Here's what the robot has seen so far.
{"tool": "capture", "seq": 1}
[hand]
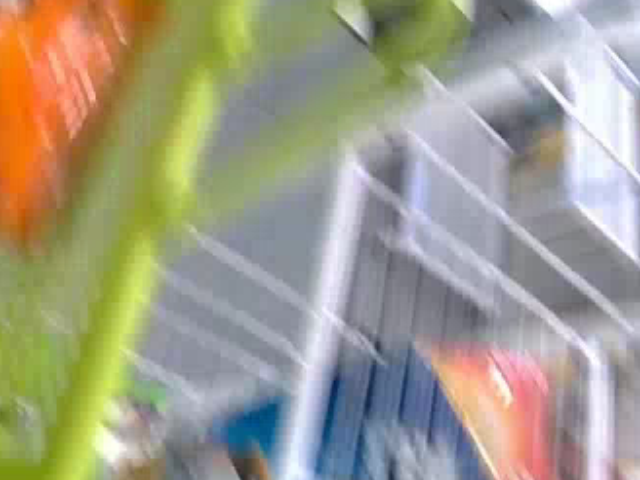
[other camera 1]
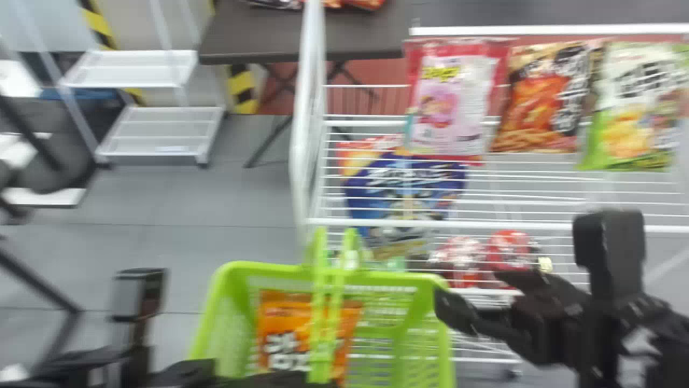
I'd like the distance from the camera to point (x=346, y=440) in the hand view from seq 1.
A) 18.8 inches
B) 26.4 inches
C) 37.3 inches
A)
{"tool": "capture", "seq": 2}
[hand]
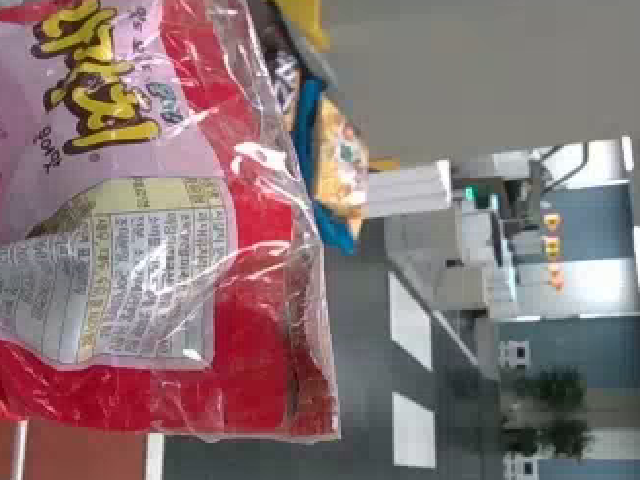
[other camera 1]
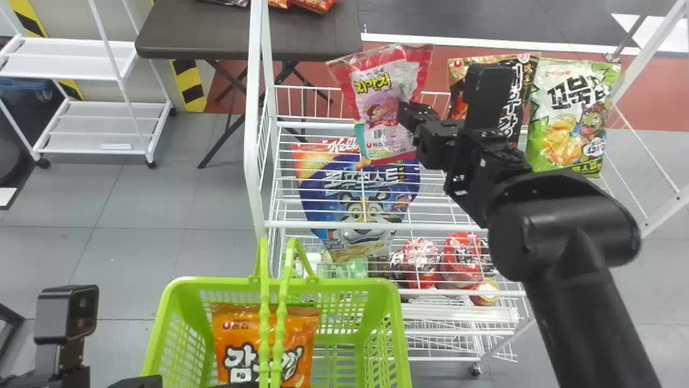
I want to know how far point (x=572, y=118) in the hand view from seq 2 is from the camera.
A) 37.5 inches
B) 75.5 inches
B)
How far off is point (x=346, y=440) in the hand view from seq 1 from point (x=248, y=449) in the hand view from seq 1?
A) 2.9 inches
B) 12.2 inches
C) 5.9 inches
A)
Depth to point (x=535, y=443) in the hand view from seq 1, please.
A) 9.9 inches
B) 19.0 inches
B)
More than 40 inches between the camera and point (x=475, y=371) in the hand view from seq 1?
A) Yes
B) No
B)
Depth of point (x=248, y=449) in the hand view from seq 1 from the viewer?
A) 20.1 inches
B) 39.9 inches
A)
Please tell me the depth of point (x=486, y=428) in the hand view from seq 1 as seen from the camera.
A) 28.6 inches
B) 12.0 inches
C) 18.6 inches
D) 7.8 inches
C)
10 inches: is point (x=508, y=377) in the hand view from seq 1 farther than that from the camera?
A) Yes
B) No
A)
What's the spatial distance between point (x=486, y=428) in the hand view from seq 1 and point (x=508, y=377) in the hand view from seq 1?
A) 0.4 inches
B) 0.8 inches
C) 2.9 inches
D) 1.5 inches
D)
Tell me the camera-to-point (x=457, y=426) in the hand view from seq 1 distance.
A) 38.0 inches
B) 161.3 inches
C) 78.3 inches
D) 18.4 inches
D)
